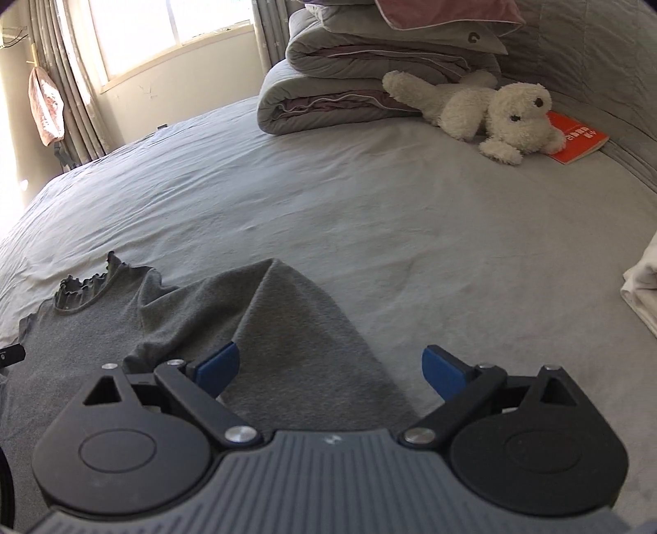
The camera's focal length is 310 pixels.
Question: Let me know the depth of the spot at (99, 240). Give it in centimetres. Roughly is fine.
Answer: 44 centimetres

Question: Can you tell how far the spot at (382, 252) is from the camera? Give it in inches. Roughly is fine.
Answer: 11 inches

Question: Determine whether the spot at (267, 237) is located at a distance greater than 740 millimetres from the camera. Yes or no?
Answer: no

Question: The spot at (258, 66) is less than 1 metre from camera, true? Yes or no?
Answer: no

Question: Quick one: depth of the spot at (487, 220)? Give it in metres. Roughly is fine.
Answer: 0.29 metres

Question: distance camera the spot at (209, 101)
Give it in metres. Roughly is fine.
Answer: 1.96 metres

